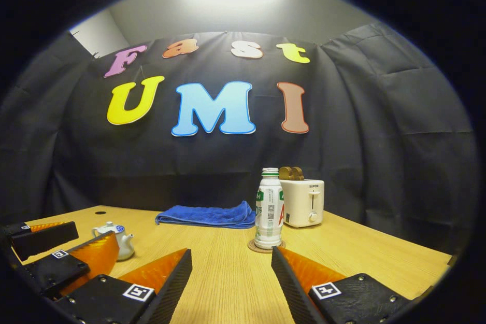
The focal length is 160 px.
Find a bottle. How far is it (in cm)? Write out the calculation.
Position in the image: (269, 213)
Opposite edges: (256, 208), (284, 208)
Span in the image = 284 − 256 = 28 px
Physical span ≈ 5.9 cm
Distance from the camera = focal length × physical span ÷ span in the image = 160 × 5.9 ÷ 28 = 33.7 cm
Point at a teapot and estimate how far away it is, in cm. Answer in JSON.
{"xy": [127, 250], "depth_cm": 25.8}
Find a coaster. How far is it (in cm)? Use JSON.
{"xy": [253, 247], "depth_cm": 35.6}
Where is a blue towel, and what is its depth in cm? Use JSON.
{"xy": [235, 217], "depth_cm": 53.5}
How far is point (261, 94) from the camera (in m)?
0.661
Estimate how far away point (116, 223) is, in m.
0.459
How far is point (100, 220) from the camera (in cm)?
45.7
